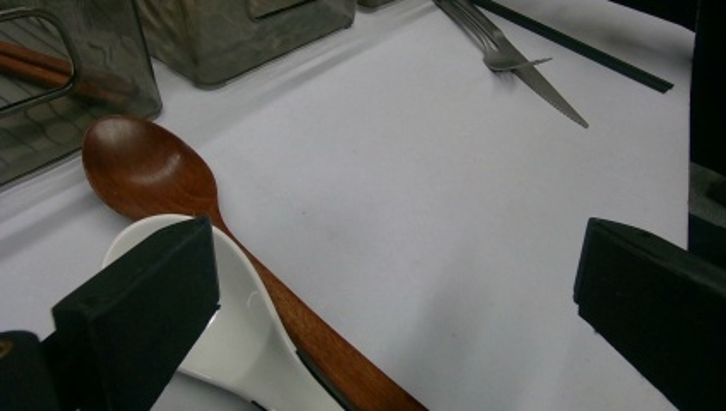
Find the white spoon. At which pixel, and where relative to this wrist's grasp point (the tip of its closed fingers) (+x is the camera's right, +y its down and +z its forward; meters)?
(232,334), offset (-0.053, 0.035, 0.008)

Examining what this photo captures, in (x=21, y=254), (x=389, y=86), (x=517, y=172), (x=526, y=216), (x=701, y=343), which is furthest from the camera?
(x=389, y=86)

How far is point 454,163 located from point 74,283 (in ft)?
0.59

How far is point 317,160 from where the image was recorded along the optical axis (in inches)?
7.63

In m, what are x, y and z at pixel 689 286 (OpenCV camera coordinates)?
(0.056, 0.014, 0.063)

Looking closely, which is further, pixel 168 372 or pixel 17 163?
pixel 17 163

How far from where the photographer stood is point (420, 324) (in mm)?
144

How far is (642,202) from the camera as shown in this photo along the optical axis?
0.21 meters

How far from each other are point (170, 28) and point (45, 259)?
5.15 inches

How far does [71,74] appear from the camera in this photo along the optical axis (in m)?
0.15

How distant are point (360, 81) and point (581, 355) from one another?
0.20 m

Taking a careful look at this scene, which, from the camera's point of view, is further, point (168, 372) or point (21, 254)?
point (21, 254)

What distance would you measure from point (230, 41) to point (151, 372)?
193 mm

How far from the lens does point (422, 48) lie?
293 millimetres

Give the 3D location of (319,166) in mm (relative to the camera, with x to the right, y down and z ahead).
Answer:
(-22, -20, 190)

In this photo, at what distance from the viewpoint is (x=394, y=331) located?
14.1 centimetres

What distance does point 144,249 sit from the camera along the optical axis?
0.219 feet

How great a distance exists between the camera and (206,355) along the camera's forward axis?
0.12 metres
